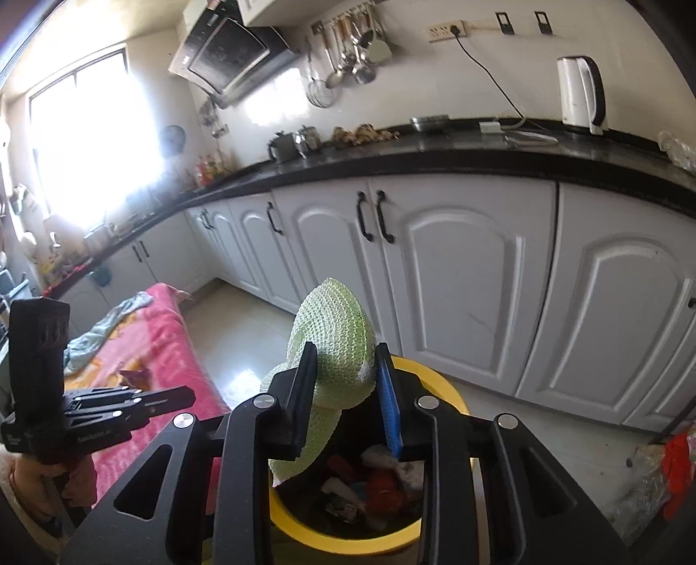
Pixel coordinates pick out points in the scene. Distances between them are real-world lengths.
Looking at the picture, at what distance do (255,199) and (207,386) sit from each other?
72.8 cm

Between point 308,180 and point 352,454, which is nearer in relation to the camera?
point 352,454

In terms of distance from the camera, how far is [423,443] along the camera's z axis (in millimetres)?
65

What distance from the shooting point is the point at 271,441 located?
0.065m

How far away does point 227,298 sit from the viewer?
174.3 cm

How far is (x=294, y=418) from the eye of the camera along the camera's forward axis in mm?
73

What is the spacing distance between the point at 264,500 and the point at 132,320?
0.788 m

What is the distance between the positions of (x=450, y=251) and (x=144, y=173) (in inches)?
95.27

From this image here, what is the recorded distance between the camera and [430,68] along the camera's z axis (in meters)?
0.701

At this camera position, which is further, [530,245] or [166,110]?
[166,110]

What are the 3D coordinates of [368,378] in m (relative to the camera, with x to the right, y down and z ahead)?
(0.010, 0.039, 0.108)

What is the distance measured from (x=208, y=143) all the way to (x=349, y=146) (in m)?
1.754

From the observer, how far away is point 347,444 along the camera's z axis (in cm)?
42.2

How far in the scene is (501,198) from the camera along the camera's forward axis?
0.381 metres

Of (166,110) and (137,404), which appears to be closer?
(137,404)

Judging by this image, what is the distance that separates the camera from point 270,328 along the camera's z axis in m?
1.341

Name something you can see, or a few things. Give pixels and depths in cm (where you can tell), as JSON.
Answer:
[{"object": "black counter", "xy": [392, 161], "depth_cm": 46.5}, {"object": "white kettle", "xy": [581, 94]}]

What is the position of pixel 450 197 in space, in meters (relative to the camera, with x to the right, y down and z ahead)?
(0.192, -0.162, 0.449)
